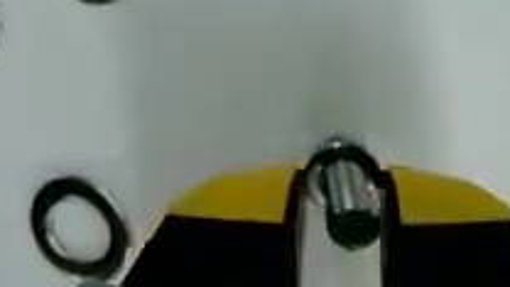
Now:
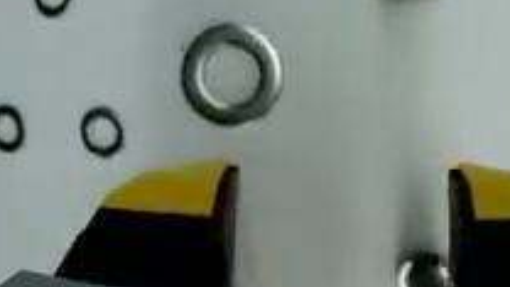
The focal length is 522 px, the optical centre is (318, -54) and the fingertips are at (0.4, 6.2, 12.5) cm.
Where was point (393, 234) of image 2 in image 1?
[297, 125]
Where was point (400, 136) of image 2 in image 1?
[297, 8]
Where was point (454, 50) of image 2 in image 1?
out of view
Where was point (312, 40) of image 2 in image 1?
out of view
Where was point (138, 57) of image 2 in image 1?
out of view
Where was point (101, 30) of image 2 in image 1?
out of view
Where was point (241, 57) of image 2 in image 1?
out of view
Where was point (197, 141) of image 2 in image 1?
[70, 22]
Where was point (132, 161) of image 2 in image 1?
[8, 54]
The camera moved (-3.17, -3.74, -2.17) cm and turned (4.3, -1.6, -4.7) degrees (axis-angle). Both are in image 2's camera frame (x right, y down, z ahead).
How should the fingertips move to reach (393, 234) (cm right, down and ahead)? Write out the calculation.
Match in image 1: (297, 125)
Lens distortion: too large to triangulate
Estimated depth ≈ 15.6 cm
Right of the camera ≈ 2.6 cm
Down from the camera ≈ 9.7 cm
Offset = (right, down, depth) - fingertips = (2.6, 9.7, 15.6) - (0.4, 6.2, 12.5) = (2.2, 3.5, 3.1) cm
Between the fingers? no
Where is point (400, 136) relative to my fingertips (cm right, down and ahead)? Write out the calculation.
Match in image 1: (297, 8)
Lens distortion: noticeable, but triangulation still works here
Without the rotation = (297, 8) rotated by (-4.3, 1.6, 4.7) degrees = (305, 47)
Disparity in x = 305 - 400 = -95 px
Pixels from centre = 305 - 318 = -13 px
Depth = (focal length · move right - pixels from centre · move ahead) / disparity = (522 · (-3.17) - (-13) · (-2.17)) / (-95) = (-1654.74 - 28.21) / (-95) = -1682.95 / (-95) = 17.7 cm
Right of the camera ≈ 3.0 cm
Down from the camera ≈ 6.8 cm
Offset = (right, down, depth) - fingertips = (3.0, 6.8, 17.7) - (0.4, 6.2, 12.5) = (2.6, 0.6, 5.2) cm
Between the fingers? no
